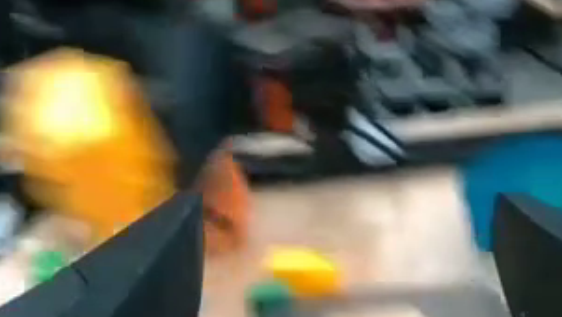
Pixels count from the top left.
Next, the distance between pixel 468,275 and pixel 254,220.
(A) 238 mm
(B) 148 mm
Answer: A
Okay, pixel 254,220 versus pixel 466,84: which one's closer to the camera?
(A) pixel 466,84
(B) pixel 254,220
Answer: B
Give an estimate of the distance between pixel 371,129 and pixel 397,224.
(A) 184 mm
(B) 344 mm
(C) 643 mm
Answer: A
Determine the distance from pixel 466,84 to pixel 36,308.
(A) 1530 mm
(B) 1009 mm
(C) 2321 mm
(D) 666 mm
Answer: C
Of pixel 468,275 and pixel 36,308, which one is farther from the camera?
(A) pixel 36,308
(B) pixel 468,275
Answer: B
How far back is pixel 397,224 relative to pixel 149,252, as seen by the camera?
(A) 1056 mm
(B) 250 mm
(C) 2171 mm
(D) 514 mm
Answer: D
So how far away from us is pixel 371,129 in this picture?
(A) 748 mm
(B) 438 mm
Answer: A
